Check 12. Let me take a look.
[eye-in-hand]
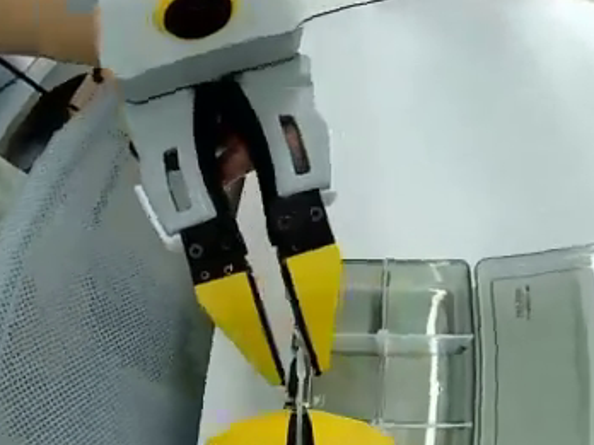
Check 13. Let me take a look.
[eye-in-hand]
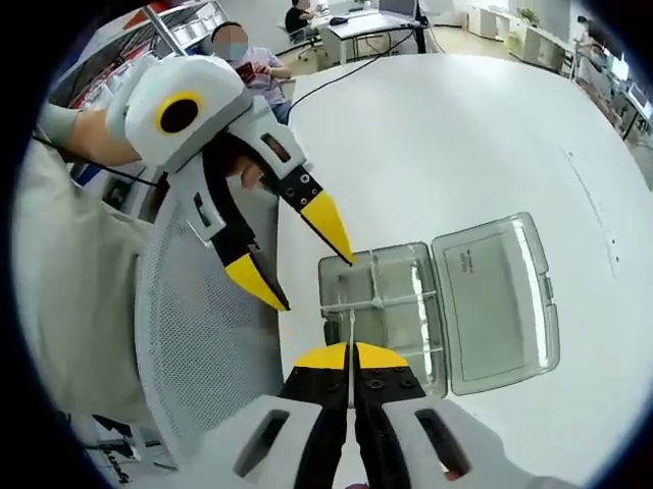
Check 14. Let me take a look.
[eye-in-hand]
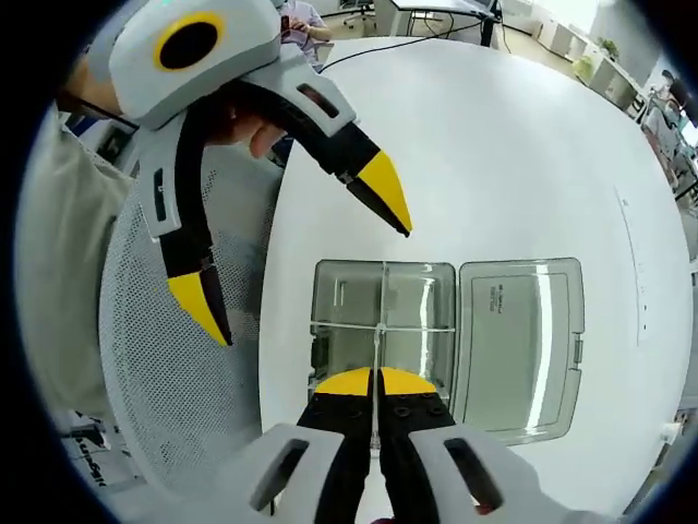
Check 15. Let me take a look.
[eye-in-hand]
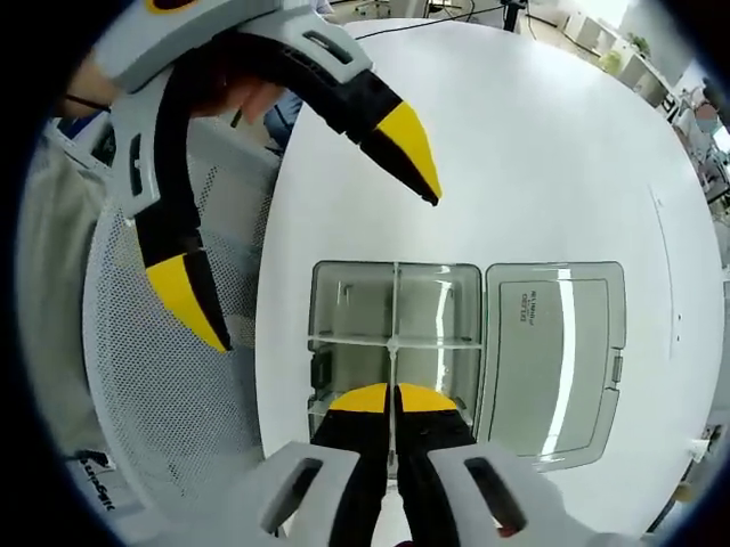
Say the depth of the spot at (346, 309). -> 20.3cm.
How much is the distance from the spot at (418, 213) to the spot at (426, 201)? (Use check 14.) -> 1.9cm.
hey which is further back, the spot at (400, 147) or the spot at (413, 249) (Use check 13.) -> The spot at (400, 147).
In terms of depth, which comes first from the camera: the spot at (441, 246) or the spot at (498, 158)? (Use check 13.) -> The spot at (441, 246).
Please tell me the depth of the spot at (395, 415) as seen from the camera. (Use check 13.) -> 4.9cm.
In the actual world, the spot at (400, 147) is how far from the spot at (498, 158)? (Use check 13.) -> 17.0cm.
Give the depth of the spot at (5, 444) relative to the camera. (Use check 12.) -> 14.4cm.
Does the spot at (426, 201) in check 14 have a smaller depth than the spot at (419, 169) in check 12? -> Yes.
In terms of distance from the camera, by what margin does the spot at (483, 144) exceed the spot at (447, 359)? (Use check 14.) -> 8.2cm.
